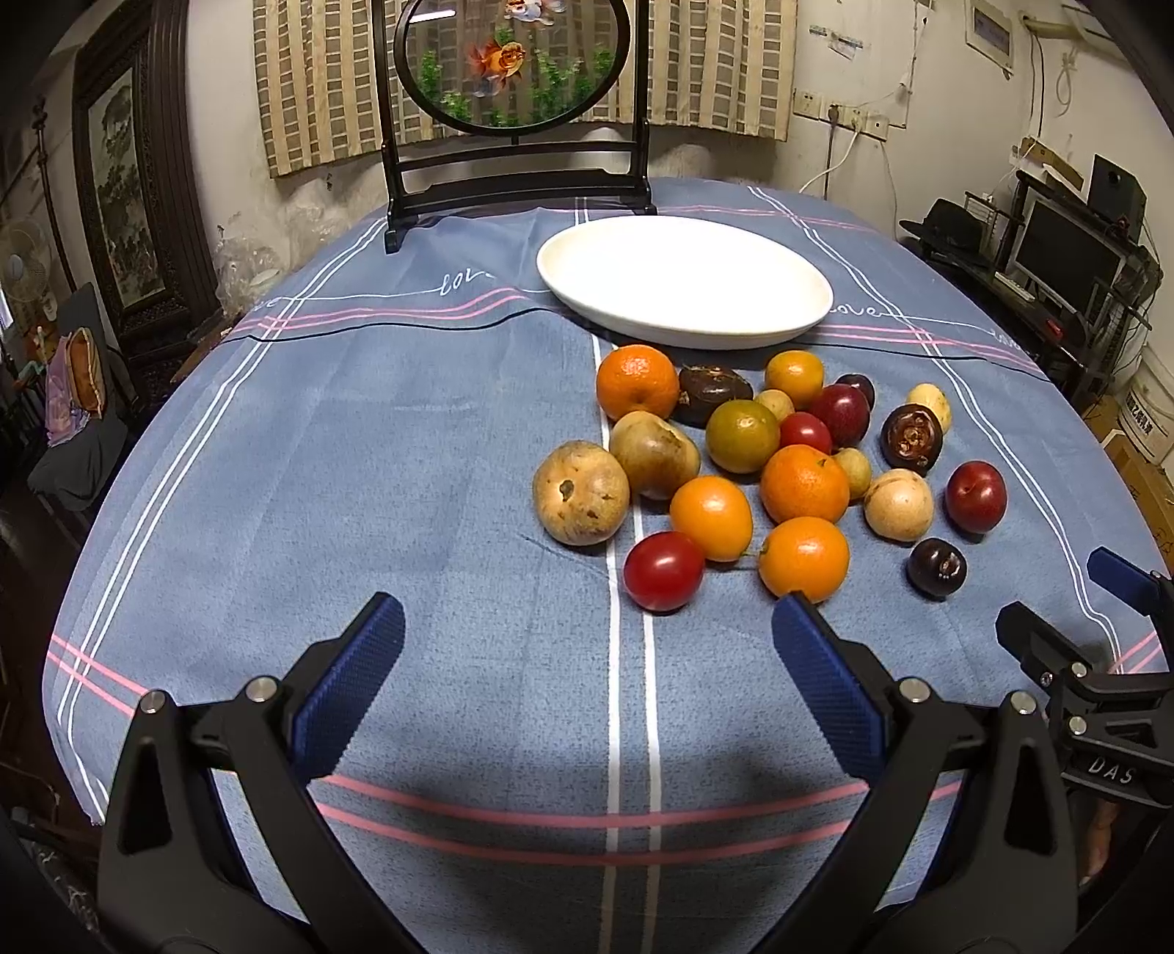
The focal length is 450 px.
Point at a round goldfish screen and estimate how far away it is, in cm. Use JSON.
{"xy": [513, 110], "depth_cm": 44.9}
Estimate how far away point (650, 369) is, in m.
0.231
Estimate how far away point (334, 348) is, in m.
0.316
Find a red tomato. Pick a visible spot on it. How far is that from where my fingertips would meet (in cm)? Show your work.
Where the fingertips would meet: at (585, 583), depth ≈ 13.1 cm
Red tomato: at (664, 571), depth ≈ 16.4 cm
Forward = object depth − fingertip depth = 16.4 − 13.1 = 3.3 cm
Right of the fingertips ≈ 2.9 cm
Down from the fingertips ≈ 0.5 cm
Total distance = √(forward² + right² + down²) = √(3.3² + 2.9² + 0.5²) = 4.4 cm
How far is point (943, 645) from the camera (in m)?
0.149
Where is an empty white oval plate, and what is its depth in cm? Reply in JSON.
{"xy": [682, 290], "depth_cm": 36.6}
